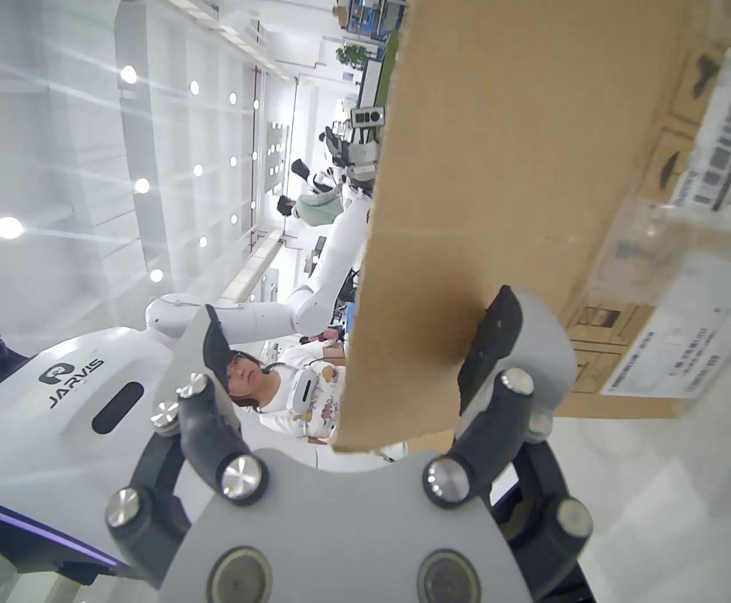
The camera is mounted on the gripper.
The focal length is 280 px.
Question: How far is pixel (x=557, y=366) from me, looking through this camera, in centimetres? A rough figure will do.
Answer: About 8 centimetres.

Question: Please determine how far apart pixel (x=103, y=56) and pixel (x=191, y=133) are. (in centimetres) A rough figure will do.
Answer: I'd say 164 centimetres.

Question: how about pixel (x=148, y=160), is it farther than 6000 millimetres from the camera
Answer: No

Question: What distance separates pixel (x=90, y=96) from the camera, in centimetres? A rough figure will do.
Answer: 310 centimetres.

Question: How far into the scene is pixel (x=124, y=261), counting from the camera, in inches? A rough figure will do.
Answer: 155 inches, roughly.

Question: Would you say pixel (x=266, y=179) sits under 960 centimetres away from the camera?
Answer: Yes

